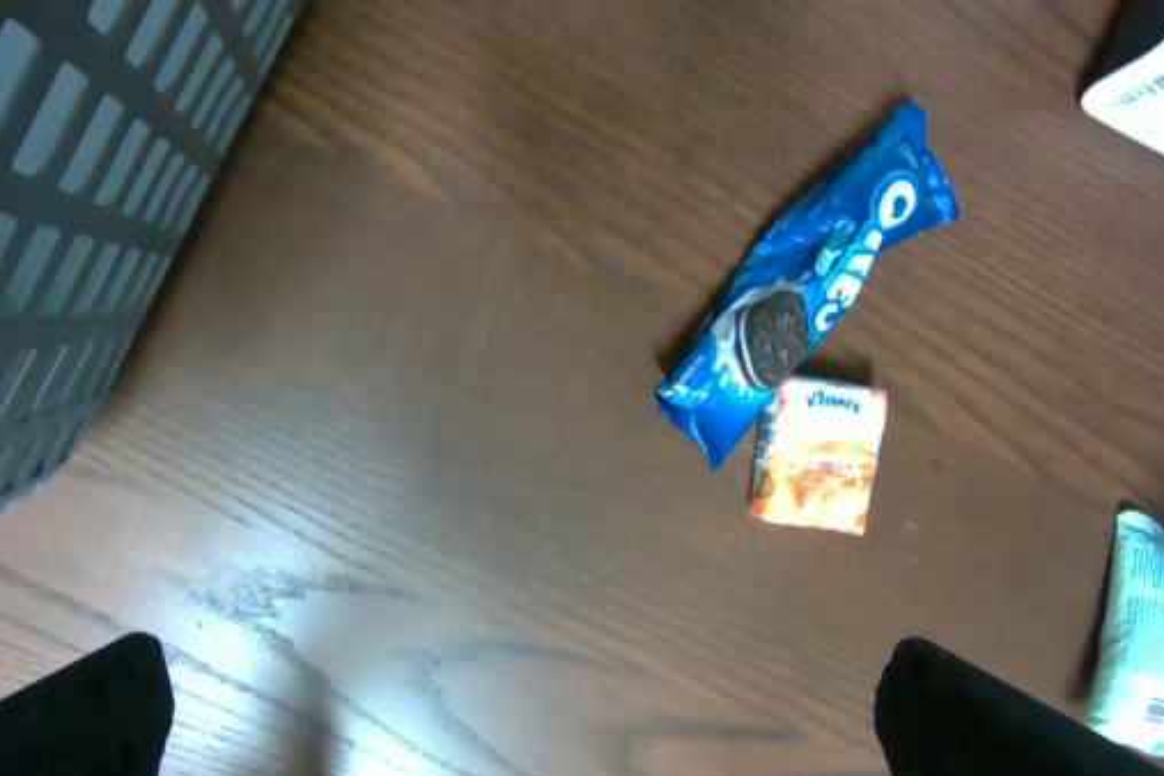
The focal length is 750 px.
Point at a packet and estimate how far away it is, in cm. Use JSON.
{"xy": [885, 198], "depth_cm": 33.8}
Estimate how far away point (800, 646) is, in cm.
39.9
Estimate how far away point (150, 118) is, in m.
0.231
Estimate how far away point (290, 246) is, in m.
0.350
